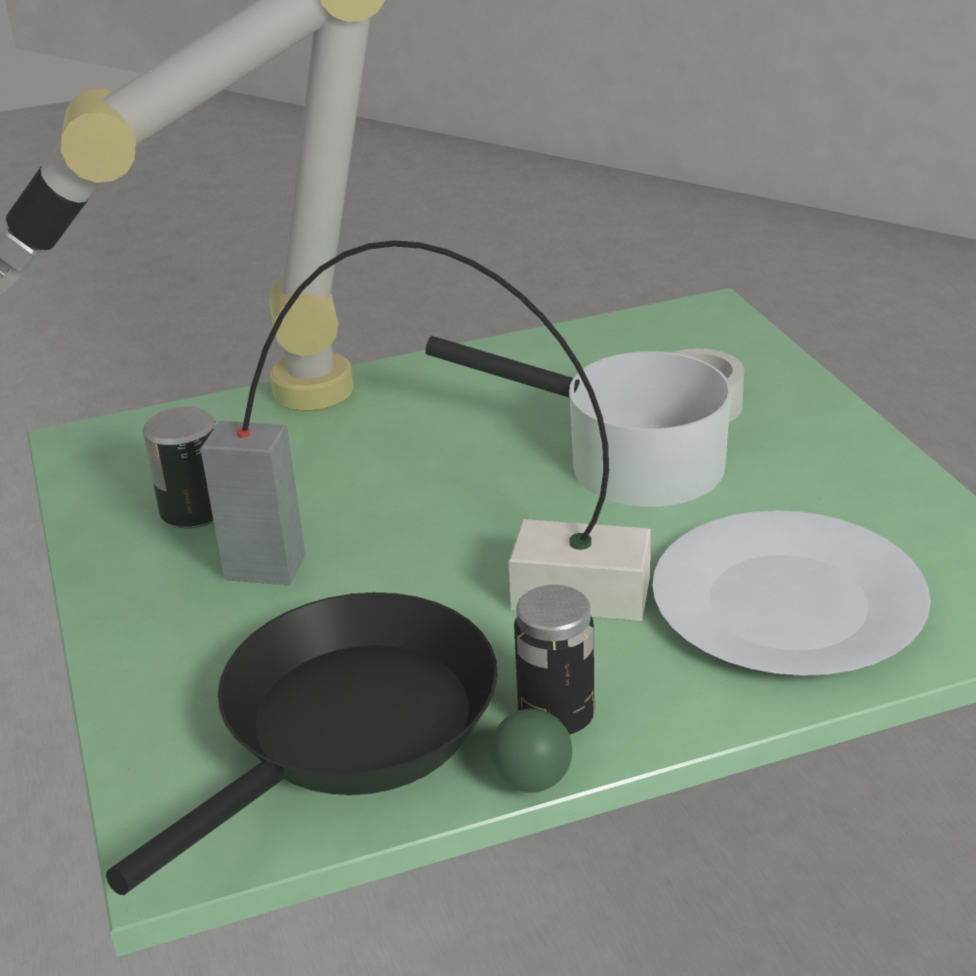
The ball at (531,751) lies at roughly 1.2 metres from the camera.
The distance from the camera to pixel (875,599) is 1.4 metres.
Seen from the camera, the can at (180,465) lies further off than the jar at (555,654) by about 0.3 metres.
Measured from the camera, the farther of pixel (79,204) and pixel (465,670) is pixel (79,204).
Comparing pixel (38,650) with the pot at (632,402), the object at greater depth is pixel (38,650).
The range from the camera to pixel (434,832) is 1.2 metres.
